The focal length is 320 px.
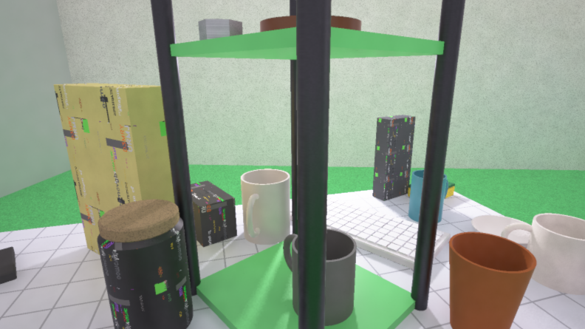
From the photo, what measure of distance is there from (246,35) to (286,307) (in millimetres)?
317

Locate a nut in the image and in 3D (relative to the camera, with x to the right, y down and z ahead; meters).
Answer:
(219,28), at (-0.071, -0.133, 0.315)

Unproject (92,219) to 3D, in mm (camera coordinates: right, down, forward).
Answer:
(-320, 87, 527)

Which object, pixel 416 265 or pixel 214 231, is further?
pixel 214 231

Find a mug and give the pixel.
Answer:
(564, 253)

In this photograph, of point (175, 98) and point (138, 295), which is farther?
point (175, 98)

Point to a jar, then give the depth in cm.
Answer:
(145, 272), 33.0 cm

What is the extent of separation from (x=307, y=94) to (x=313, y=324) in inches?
6.88

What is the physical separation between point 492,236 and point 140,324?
0.408m

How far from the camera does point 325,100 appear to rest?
0.668 ft

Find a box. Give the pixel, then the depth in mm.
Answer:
(213, 214), 560 mm

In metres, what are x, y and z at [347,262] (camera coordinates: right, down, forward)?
(0.061, 0.109, 0.357)

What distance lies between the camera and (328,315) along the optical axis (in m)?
0.367

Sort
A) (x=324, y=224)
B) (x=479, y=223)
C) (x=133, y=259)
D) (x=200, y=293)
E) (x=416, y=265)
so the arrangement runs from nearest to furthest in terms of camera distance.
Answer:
(x=324, y=224) < (x=133, y=259) < (x=416, y=265) < (x=200, y=293) < (x=479, y=223)

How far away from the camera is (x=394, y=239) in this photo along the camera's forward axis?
549 mm

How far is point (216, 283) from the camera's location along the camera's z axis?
449mm

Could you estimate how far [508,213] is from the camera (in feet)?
7.261

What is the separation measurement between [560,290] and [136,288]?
53.9cm

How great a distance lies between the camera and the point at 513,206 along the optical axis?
2.318 metres

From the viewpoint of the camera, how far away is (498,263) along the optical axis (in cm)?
37.8

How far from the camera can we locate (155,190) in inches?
17.38
